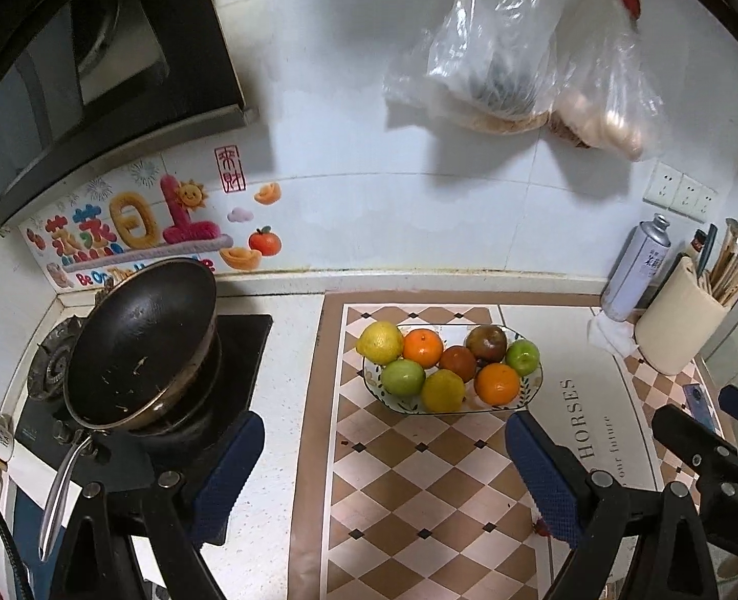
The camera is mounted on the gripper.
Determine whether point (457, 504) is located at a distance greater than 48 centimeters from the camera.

no

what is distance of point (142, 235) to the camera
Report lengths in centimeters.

It's 51.3 centimeters away.

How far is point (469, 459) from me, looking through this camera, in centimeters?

It's about 36.5 centimeters away.

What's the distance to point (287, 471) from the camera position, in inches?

I'd estimate 14.4 inches.

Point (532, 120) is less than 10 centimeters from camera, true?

no

